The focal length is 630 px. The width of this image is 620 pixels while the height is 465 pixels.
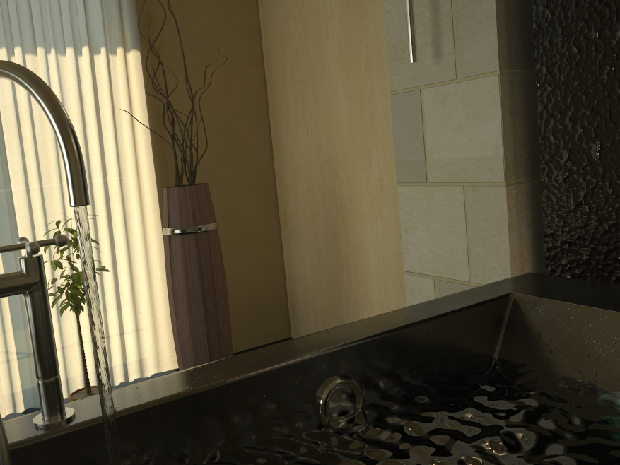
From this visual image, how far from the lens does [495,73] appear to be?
175 centimetres

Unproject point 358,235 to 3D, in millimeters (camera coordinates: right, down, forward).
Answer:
(227, 15, 2938)

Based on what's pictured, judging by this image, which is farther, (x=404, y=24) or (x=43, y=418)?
(x=404, y=24)

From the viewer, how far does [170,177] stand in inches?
125

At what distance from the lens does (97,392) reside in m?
2.36

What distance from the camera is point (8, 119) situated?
271 cm

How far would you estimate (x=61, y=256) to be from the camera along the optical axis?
7.73 ft

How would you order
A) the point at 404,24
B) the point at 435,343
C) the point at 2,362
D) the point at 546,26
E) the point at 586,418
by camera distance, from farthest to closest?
the point at 2,362
the point at 404,24
the point at 546,26
the point at 435,343
the point at 586,418

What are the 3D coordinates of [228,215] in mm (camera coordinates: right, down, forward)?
(-438, -90, 3363)

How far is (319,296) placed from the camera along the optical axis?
3.30 meters

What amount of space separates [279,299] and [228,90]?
3.94ft

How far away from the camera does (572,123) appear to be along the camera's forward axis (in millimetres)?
1599

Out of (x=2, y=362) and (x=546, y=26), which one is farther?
(x=2, y=362)

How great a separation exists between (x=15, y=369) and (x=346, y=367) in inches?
88.2

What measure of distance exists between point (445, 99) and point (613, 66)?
52cm

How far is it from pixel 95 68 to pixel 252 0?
38.1 inches

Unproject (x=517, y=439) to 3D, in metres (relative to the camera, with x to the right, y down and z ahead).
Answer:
(0.30, 0.30, 0.92)

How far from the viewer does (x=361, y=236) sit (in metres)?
2.92

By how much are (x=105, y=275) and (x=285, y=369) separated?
2191 mm

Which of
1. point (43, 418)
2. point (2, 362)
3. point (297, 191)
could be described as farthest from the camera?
point (297, 191)

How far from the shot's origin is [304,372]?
1.01 m

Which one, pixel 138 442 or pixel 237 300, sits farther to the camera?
pixel 237 300

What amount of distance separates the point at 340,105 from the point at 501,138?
1.24m
